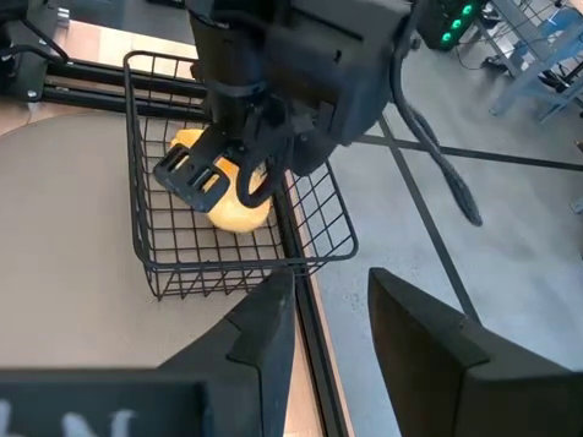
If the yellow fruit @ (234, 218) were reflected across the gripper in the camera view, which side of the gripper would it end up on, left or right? Right
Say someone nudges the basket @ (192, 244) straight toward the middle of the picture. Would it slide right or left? Right
